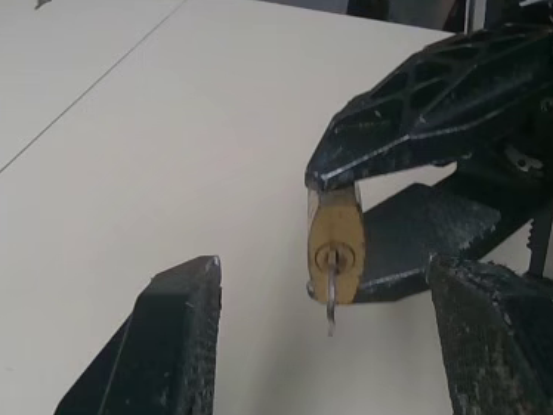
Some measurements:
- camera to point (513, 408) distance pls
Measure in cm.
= 6.8
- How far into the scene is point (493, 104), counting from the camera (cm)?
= 12.7
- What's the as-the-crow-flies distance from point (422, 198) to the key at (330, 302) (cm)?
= 5.2
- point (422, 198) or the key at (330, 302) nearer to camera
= key at (330, 302)
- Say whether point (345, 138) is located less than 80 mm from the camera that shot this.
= no
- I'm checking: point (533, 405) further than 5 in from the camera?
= no
